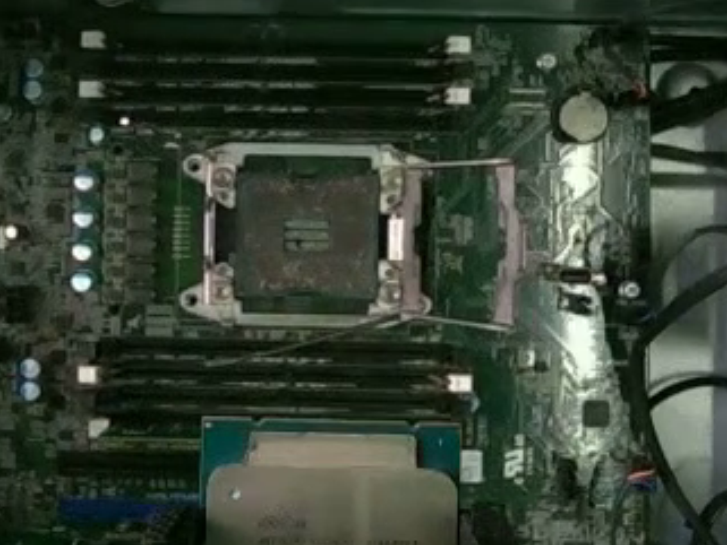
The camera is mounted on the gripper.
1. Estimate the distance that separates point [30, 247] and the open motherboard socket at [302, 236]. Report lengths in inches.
4.5
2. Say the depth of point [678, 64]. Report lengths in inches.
15.8
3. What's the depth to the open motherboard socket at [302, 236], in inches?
14.7
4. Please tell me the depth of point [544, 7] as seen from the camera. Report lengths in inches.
14.1
